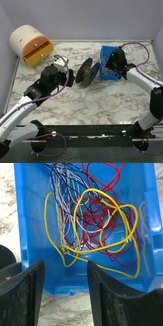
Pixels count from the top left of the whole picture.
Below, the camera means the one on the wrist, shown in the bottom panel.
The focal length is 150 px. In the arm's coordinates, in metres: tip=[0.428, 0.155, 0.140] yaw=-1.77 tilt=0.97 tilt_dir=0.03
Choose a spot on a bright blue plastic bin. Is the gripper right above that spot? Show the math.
Bright blue plastic bin: at (152, 231)
Where the gripper would land: (89, 259)
Offset right in the image ≈ 0.083 m
Offset up in the image ≈ 0.031 m
Image right, in the arm's axes = (cos(yaw), sin(yaw)) = (cos(-1.77), sin(-1.77)) = (-0.198, -0.980)
Image up, in the arm's axes = (-sin(yaw), cos(yaw)) = (0.980, -0.198)
Move = offset right · image right + offset up · image up = 0.083 · (-0.198, -0.980) + 0.031 · (0.980, -0.198) = (0.014, -0.087) m
Goal = tip + move = (0.428, 0.155) + (0.014, -0.087) = (0.442, 0.068) m
Length of the move = √(0.014² + (-0.087)²) = 0.088 m
Lined up (within 0.02 m)? 0.088 ≥ 0.02, so no
